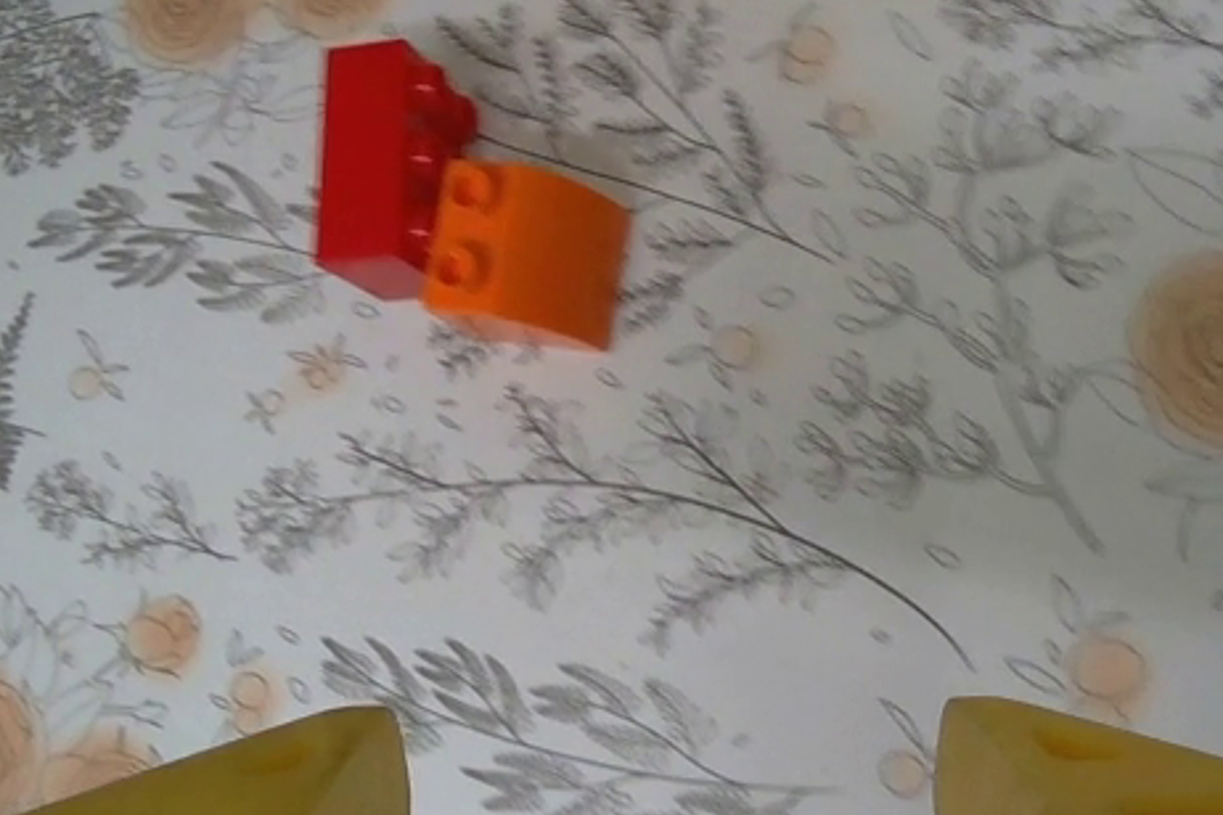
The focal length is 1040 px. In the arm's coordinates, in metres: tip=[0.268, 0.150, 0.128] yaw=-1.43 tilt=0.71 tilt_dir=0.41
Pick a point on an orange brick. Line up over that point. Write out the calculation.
Orange brick: at (530, 244)
Where the gripper would land: (799, 672)
Gap right in the image: about -0.046 m
Gap up in the image: about 0.083 m
Image right, in the arm's axes = (cos(yaw), sin(yaw)) = (cos(-1.43), sin(-1.43)) = (0.140, -0.990)
Image up, in the arm's axes = (-sin(yaw), cos(yaw)) = (0.990, 0.140)
Move = gap right * image right + gap up * image up = -0.046 * (0.140, -0.990) + 0.083 * (0.990, 0.140) = (0.076, 0.057) m
Goal = tip + move = (0.268, 0.150) + (0.076, 0.057) = (0.344, 0.207) m
Length of the move = sqrt(0.076^2 + 0.057^2) = 0.095 m
Lined up already (within 0.02 m)? 0.095 >= 0.02, so no
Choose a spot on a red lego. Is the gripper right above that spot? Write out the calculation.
Red lego: at (395, 120)
Where the gripper would land: (799, 672)
Gap right in the image: about -0.073 m
Gap up in the image: about 0.111 m
Image right, in the arm's axes = (cos(yaw), sin(yaw)) = (cos(-1.43), sin(-1.43)) = (0.140, -0.990)
Image up, in the arm's axes = (-sin(yaw), cos(yaw)) = (0.990, 0.140)
Move = gap right * image right + gap up * image up = -0.073 * (0.140, -0.990) + 0.111 * (0.990, 0.140) = (0.100, 0.088) m
Goal = tip + move = (0.268, 0.150) + (0.100, 0.088) = (0.368, 0.238) m
Length of the move = sqrt(0.100^2 + 0.088^2) = 0.133 m
Lined up (within 0.02 m)? 0.133 >= 0.02, so no
